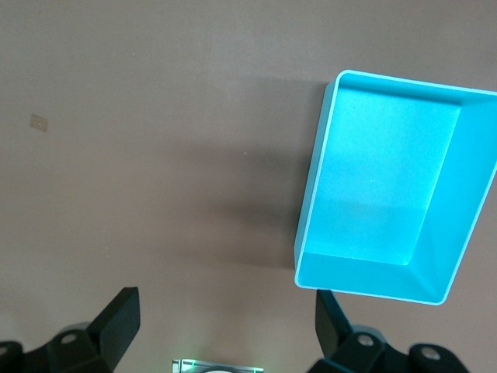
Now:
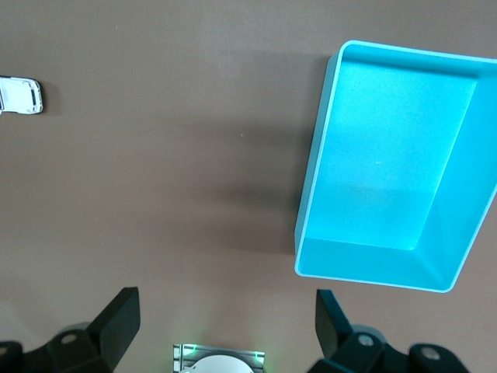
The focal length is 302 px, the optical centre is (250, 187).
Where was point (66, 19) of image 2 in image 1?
[88, 46]
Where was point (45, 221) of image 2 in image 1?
[53, 233]
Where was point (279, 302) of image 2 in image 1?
[279, 317]
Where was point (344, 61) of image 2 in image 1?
[340, 88]
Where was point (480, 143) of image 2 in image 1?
[465, 163]
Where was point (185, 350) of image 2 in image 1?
[184, 365]
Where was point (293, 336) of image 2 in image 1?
[292, 351]
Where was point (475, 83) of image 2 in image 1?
[459, 109]
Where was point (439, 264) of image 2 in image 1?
[432, 278]
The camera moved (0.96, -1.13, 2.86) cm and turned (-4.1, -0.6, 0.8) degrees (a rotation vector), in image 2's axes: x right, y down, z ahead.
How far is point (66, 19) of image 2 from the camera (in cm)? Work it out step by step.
Same point in image 1: (88, 46)
Lens distortion: small
With the camera's turn undone = (88, 46) rotated by (4.1, 0.6, -0.8) degrees = (84, 22)
Shift in x = 84 - 66 = 18 px
Pixels from centre = 84 - 250 = -166 px
Depth = (focal length * move right - pixels from centre * move ahead) / shift = (302 * 0.96 - (-166) * 2.86) / 18 = (289.92 - (-474.76)) / 18 = 764.68 / 18 = 42.5 cm
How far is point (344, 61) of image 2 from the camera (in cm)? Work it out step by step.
Same point in image 1: (340, 88)
Lens distortion: small
With the camera's turn undone = (340, 88) rotated by (4.1, 0.6, -0.8) degrees = (344, 62)
Shift in y = 62 - 61 = 1 px, too small to triangulate
Depth ≈ 43.0 cm
